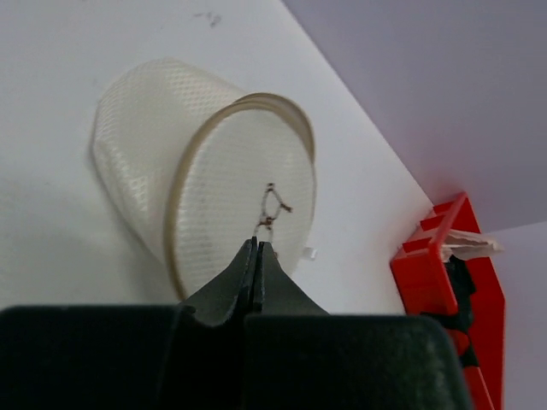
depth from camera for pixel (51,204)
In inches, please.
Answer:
7.3
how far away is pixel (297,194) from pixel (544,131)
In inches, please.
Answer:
24.3
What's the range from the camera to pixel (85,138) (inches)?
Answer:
8.3
